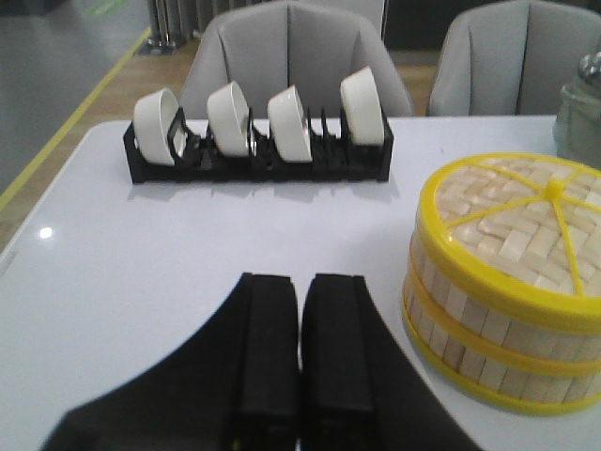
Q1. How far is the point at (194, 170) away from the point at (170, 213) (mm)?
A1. 89 mm

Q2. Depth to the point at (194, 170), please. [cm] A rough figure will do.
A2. 71 cm

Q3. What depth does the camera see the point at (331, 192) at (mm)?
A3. 706 mm

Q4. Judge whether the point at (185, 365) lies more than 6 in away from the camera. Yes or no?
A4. no

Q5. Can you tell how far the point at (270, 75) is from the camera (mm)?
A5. 1007 mm

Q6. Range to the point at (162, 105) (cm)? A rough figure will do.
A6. 70 cm

